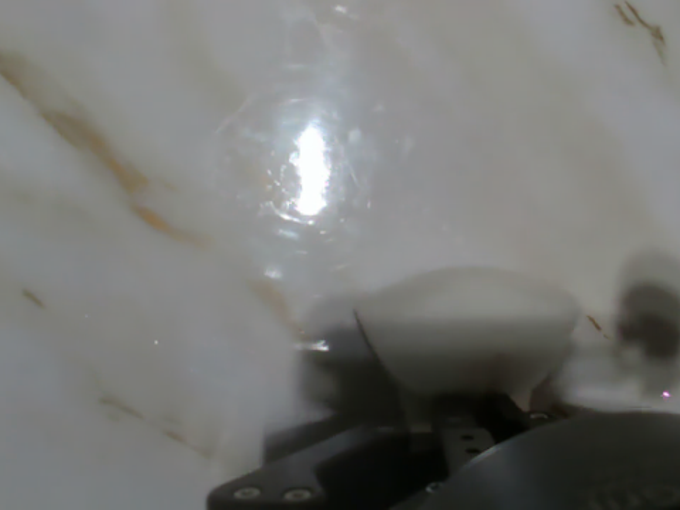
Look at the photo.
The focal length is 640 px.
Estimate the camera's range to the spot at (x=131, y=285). 22.2 cm
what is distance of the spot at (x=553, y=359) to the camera 21.7 cm
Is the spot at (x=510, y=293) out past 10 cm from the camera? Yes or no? yes
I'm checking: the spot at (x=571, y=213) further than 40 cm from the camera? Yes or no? no
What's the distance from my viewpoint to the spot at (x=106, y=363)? 22.2 cm
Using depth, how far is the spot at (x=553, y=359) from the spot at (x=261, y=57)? 14.5 cm
